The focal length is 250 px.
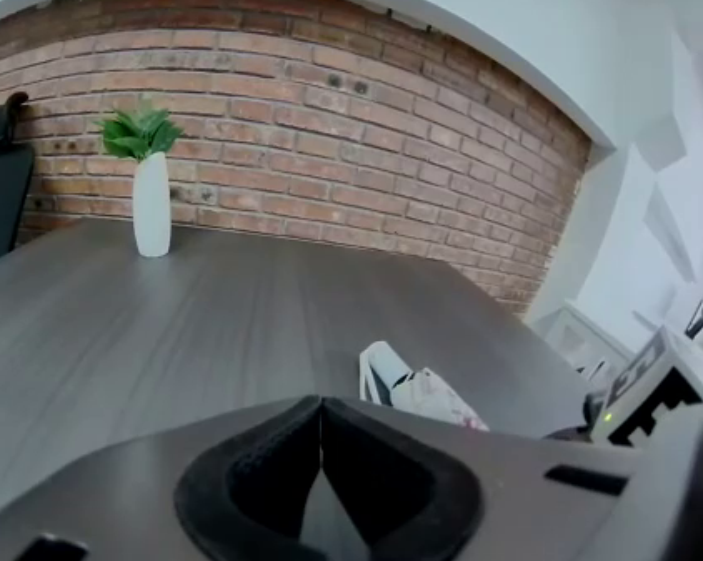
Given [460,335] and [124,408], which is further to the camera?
[460,335]

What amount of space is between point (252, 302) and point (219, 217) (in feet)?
1.249

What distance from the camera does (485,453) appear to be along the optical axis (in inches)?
2.48

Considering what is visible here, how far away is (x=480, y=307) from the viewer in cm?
59.9

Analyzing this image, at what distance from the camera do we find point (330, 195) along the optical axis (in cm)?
68.0

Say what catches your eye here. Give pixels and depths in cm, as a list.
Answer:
- umbrella (427,390): 23.1 cm

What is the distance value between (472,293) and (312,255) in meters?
0.441

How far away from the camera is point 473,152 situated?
729mm

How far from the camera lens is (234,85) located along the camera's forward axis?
0.485 metres

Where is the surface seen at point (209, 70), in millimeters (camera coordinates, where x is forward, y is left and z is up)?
(448, 337, 525)

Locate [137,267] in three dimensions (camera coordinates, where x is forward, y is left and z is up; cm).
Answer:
(37.0, 39.5, 2.3)

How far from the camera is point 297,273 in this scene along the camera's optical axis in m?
0.510

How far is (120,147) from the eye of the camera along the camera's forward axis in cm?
29.3

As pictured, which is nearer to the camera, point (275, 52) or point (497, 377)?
point (497, 377)

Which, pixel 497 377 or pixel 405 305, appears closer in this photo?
pixel 497 377

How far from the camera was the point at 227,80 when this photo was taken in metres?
0.474

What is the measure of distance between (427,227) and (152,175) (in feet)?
2.482

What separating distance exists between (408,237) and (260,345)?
2.055ft
